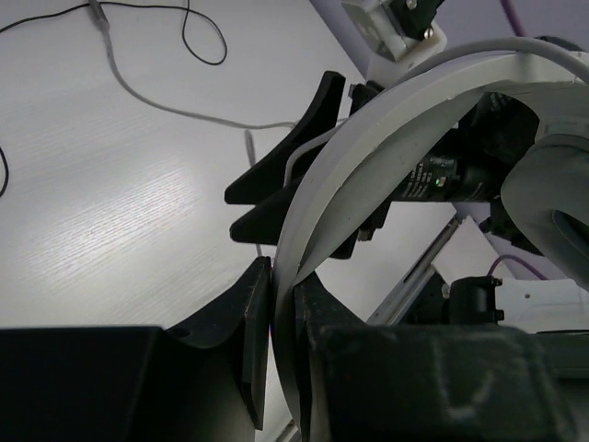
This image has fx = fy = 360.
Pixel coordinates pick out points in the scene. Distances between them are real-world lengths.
Between the spot at (202,269) and the spot at (121,137), the distance is 0.19 metres.
The distance between the lens and the spot at (341,300) is 0.53 metres.
For the spot at (202,269) versus the spot at (375,16), the deeper object is the spot at (202,269).
The vector from the spot at (214,208) to the spot at (60,162) has a length of 0.18 metres.
Seen from the camera, the spot at (255,32) lies further off than the spot at (121,137) by about 0.18 metres.
Between the spot at (214,208) and the spot at (60,162), the greater distance from the camera belongs to the spot at (214,208).
